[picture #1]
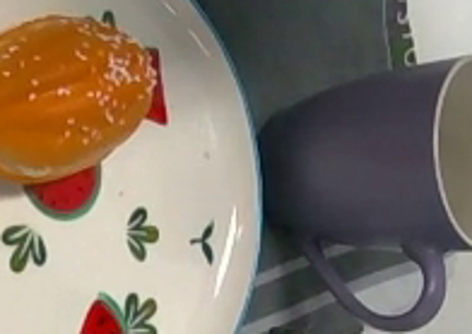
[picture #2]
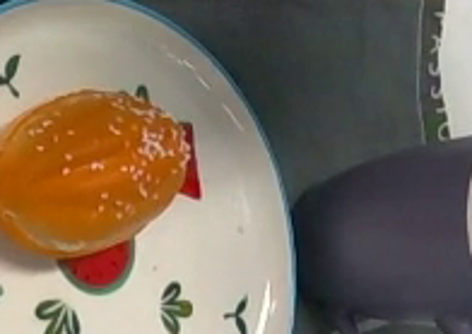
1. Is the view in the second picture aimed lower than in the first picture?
no
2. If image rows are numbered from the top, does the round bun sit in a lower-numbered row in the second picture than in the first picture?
no
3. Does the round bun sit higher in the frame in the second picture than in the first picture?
no
